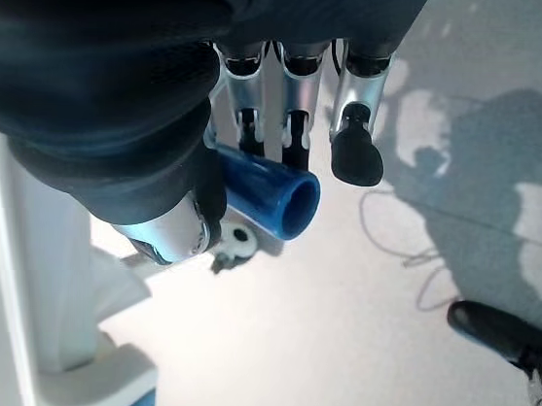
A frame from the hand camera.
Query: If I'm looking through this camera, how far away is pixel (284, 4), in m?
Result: The depth is 0.069 metres.
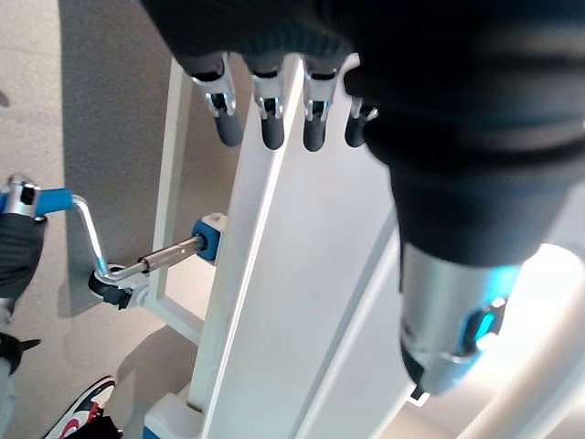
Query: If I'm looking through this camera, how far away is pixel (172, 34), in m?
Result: The depth is 0.067 metres.
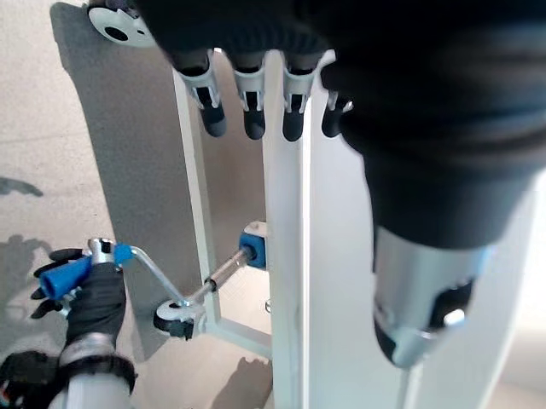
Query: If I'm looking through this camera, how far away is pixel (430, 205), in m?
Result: The depth is 0.051 metres.
